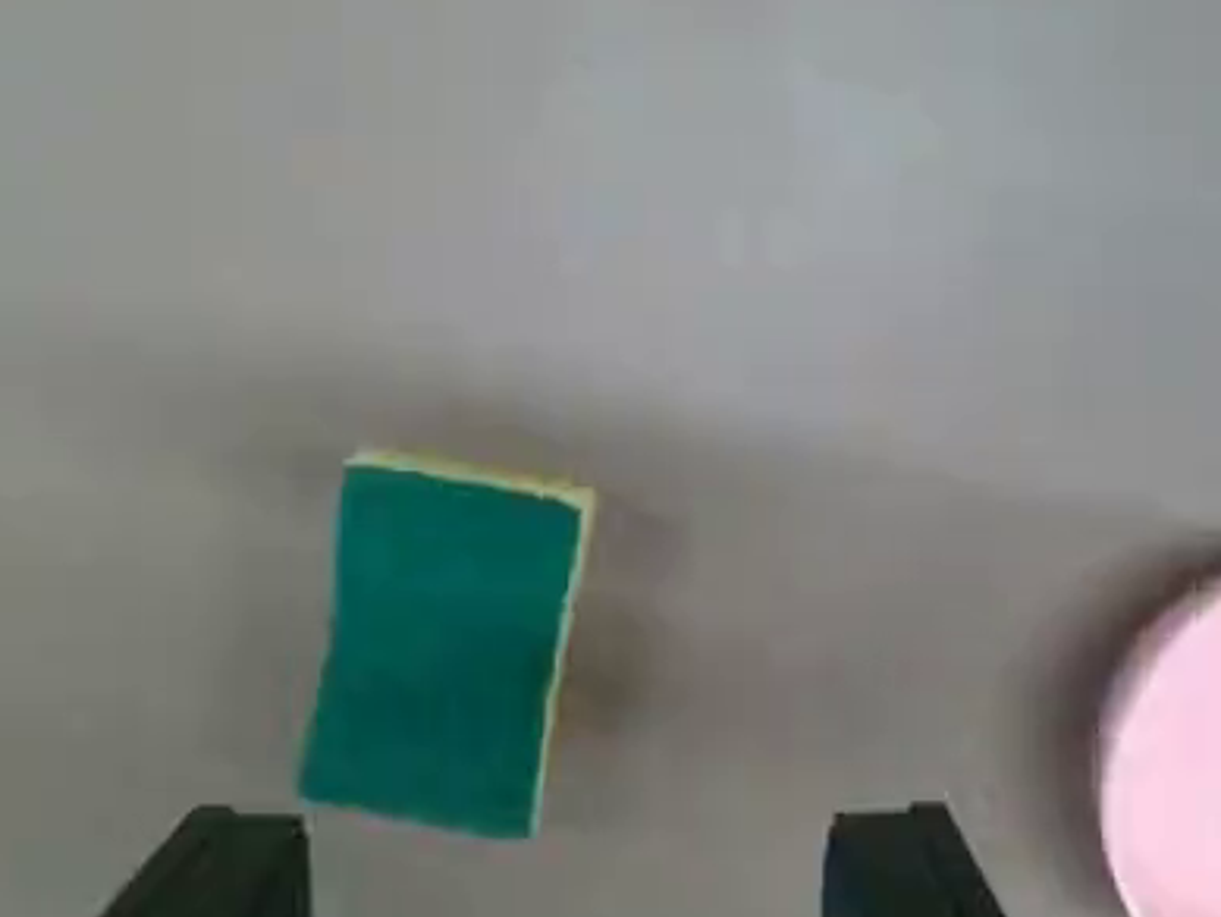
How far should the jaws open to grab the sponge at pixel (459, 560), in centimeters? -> roughly 6.5 centimeters
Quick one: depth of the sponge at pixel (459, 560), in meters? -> roughly 0.341 meters
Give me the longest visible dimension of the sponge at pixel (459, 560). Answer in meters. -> roughly 0.103 meters
